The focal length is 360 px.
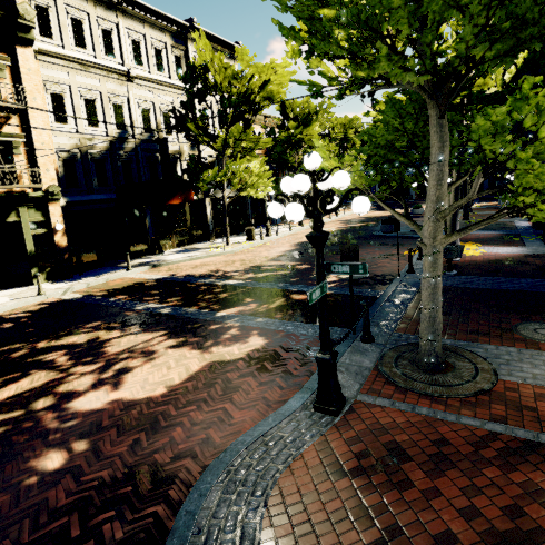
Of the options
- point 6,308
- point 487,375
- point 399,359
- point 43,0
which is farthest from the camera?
point 43,0

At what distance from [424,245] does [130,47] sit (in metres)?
21.0

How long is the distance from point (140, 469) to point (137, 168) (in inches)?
732

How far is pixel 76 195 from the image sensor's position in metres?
17.4

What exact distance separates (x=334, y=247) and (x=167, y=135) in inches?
498

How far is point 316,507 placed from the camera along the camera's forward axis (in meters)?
4.01

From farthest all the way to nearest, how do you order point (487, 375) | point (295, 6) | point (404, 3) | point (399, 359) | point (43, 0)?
point (43, 0)
point (399, 359)
point (487, 375)
point (295, 6)
point (404, 3)

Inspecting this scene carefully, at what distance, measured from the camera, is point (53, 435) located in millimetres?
5732

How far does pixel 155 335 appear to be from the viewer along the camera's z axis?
9224 mm

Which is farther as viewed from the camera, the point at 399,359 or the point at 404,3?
the point at 399,359

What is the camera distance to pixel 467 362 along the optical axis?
20.6 ft

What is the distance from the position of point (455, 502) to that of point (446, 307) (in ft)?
19.3

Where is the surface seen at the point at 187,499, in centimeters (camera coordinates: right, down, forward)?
(-95, 253, 425)

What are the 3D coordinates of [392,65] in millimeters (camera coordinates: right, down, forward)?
(1615, -2802, 4550)

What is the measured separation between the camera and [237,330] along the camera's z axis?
898cm

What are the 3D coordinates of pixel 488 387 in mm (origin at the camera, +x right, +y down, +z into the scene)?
(3293, 1727, 5507)

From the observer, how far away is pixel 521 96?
3596mm

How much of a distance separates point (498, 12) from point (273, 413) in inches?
240

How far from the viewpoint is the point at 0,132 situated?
45.5 ft

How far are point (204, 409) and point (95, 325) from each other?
5.99 m

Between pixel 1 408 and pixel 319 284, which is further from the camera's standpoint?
pixel 1 408

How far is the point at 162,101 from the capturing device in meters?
21.2
